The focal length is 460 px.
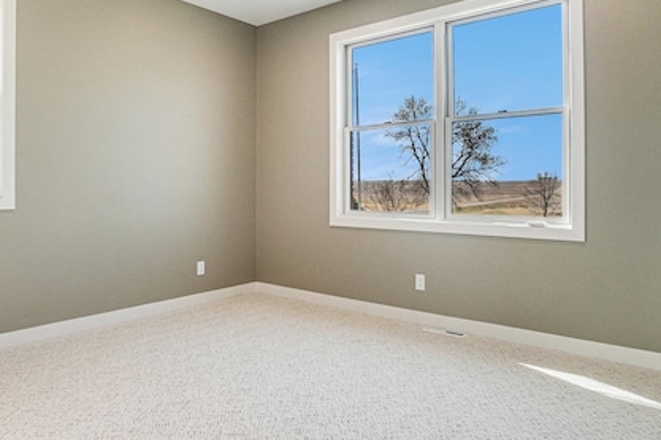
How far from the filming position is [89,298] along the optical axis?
12.0 ft

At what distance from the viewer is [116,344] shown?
10.9ft

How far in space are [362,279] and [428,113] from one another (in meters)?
1.60

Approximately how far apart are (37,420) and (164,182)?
7.70 feet

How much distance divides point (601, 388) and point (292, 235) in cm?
293

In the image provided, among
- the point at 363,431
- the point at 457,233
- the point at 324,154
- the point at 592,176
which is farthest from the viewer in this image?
the point at 324,154

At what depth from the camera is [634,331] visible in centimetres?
300

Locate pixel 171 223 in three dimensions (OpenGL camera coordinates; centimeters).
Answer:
(-148, -3, -424)

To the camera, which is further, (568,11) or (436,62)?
(436,62)

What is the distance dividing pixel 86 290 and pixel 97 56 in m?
1.90

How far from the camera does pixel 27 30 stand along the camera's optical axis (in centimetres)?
319

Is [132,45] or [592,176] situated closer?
[592,176]

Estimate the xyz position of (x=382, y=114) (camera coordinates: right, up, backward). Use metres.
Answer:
(0.48, 0.99, -4.22)

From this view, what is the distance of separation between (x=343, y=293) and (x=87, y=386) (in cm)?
234

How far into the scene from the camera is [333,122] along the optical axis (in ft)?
14.4

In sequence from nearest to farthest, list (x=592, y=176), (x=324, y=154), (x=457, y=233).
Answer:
(x=592, y=176)
(x=457, y=233)
(x=324, y=154)

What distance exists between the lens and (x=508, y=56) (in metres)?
3.50

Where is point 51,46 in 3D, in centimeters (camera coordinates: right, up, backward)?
(-211, 132, -332)

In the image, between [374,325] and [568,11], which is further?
[374,325]

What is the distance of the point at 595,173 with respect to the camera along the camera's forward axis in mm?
3083

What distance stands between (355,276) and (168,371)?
1.94m

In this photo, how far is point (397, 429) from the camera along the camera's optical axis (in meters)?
2.20

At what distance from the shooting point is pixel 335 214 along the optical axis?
441 cm
